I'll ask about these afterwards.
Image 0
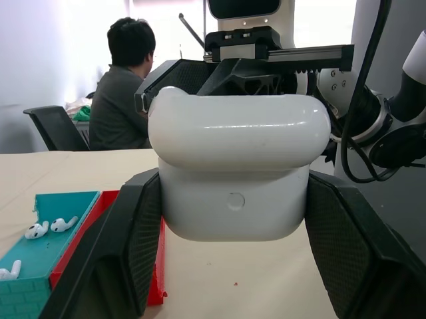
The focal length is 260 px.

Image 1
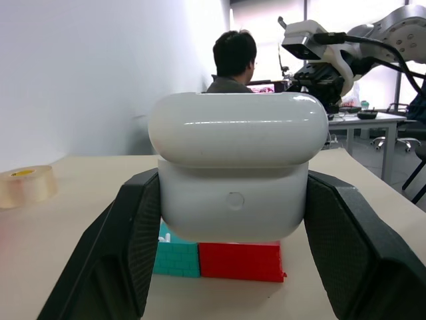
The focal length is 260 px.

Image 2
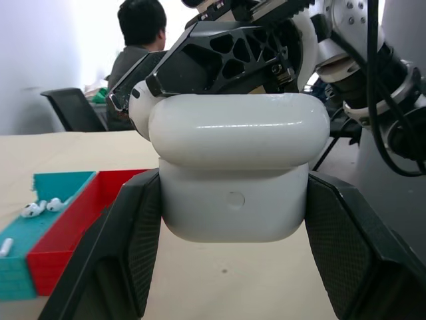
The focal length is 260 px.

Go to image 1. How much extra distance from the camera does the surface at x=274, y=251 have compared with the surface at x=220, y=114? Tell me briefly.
By about 5.5 in.
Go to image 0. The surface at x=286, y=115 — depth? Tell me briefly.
Approximately 2.9 in.
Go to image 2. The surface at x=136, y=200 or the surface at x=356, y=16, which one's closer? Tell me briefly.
Closer: the surface at x=136, y=200
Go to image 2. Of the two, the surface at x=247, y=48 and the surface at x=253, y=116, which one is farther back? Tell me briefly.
The surface at x=247, y=48, by depth.
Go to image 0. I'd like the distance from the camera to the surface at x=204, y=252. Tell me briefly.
That's 11.0 in.
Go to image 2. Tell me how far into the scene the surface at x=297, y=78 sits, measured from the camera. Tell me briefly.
Around 5.4 in.
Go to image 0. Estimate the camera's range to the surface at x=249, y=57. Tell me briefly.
I'd estimate 5.3 in.
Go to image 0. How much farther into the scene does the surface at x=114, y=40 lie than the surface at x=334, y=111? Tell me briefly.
I'd say 29.7 in.
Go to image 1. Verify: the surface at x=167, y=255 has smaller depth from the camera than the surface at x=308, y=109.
no
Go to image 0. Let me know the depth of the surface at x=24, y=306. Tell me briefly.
It's roughly 7.6 in from the lens.
